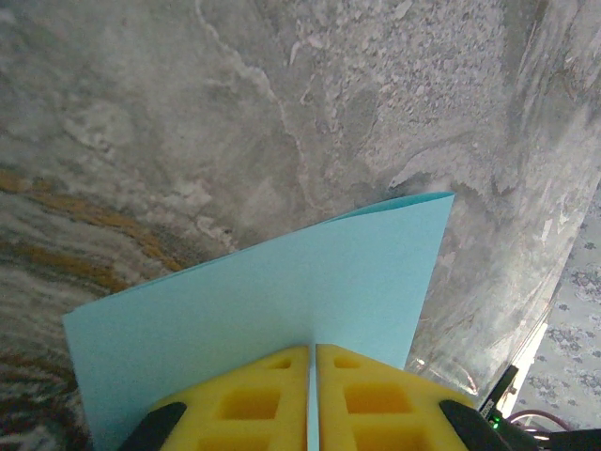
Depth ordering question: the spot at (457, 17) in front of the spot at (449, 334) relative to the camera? yes
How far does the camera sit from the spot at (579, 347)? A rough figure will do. about 605 millimetres
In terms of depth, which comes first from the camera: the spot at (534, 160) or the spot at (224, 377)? the spot at (224, 377)
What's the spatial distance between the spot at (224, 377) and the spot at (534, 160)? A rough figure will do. about 193 millimetres
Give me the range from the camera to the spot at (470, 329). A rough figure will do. about 223 millimetres
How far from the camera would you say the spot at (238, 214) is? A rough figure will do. about 63 millimetres
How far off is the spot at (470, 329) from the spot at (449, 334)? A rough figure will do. about 42 millimetres
